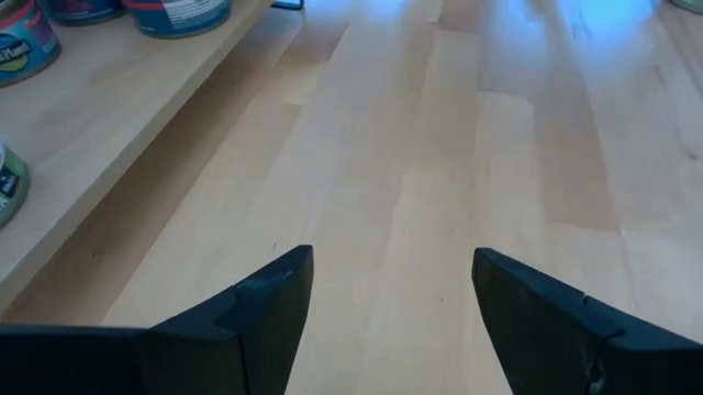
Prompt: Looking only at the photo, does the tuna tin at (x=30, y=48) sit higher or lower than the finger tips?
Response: higher

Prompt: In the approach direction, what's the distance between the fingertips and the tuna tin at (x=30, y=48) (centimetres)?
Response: 15.1 centimeters

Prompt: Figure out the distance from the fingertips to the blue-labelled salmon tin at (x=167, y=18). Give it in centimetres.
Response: 25.0 centimeters

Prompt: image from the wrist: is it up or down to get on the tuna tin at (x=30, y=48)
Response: up

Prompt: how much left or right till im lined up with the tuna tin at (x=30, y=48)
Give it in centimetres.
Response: left 22.0 centimeters

